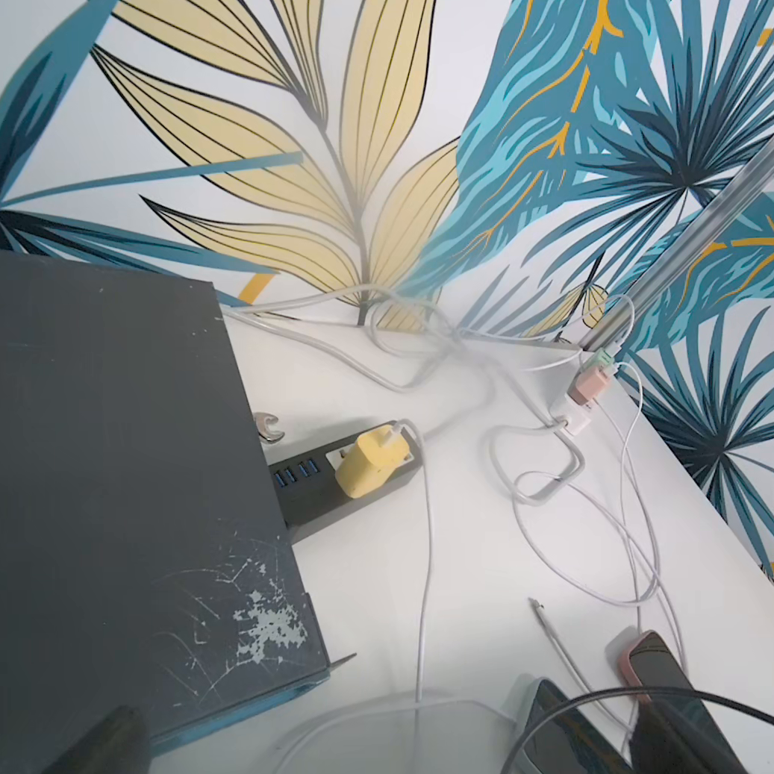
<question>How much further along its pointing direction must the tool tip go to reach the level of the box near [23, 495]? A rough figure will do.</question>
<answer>~15 centimetres.</answer>
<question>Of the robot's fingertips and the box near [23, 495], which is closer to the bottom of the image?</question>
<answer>The robot's fingertips.</answer>
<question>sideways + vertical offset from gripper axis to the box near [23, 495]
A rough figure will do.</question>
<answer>Left by 18 centimetres, down by 5 centimetres.</answer>
